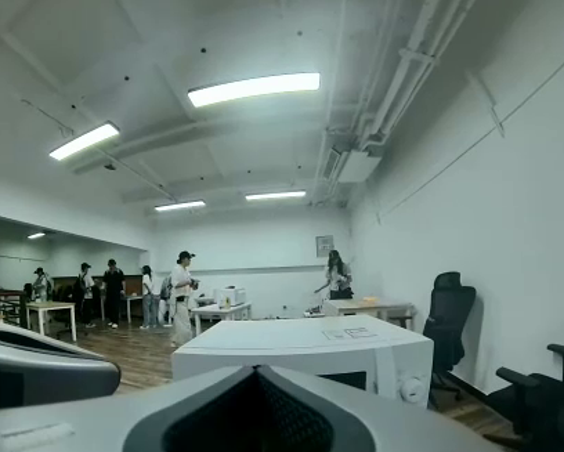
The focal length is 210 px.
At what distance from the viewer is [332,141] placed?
11.108 feet

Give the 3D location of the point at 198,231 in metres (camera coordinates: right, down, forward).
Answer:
(-2.358, 0.108, 5.652)

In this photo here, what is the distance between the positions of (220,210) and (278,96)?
12.126ft

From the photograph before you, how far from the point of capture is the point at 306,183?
15.790 feet

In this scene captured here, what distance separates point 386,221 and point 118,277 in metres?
6.05

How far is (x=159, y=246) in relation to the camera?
5592 millimetres

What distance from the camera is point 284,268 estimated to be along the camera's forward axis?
5.32 m

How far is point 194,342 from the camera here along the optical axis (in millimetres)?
334

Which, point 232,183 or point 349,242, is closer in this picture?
point 232,183

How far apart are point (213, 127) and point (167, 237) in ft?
12.84

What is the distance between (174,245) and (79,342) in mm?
3541

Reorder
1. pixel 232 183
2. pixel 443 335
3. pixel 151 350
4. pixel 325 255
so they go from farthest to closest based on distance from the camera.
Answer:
pixel 325 255 > pixel 232 183 > pixel 151 350 > pixel 443 335

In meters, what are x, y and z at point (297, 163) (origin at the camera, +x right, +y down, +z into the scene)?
(0.331, -1.275, 4.330)

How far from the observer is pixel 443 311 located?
5.205ft

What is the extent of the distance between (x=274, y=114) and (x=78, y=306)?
6.19 m

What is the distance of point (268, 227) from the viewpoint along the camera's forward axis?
18.347ft

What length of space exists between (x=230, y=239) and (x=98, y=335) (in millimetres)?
3984

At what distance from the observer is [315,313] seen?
154.18 inches

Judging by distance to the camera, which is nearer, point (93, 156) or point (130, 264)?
point (93, 156)

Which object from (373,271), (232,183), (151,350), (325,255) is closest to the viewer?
(151,350)

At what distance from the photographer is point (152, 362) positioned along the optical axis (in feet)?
7.21

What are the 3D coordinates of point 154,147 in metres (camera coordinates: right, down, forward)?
(-2.064, -1.388, 3.092)

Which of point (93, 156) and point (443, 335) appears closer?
point (443, 335)
